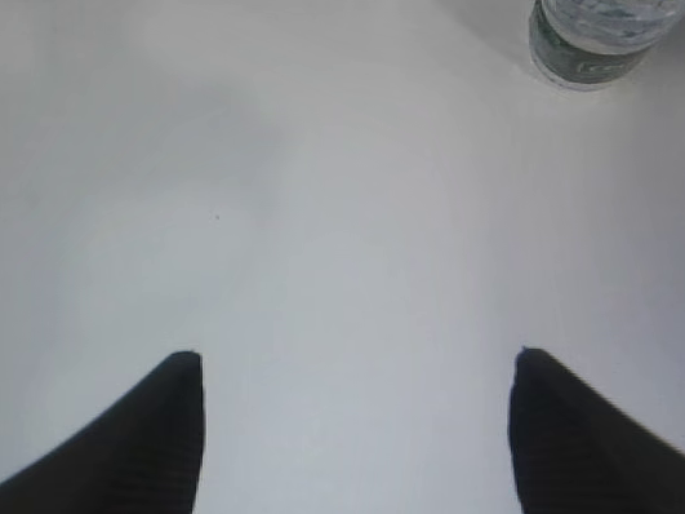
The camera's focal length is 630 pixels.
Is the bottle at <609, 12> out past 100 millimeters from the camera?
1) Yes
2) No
1
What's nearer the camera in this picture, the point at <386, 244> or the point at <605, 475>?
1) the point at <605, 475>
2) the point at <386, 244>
1
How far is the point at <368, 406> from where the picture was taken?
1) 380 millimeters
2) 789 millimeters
1
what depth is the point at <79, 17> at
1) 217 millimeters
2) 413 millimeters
2
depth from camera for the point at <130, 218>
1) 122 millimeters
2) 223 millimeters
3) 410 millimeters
3
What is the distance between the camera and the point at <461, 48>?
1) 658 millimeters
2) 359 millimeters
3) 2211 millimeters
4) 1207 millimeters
2
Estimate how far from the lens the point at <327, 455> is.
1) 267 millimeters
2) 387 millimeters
2
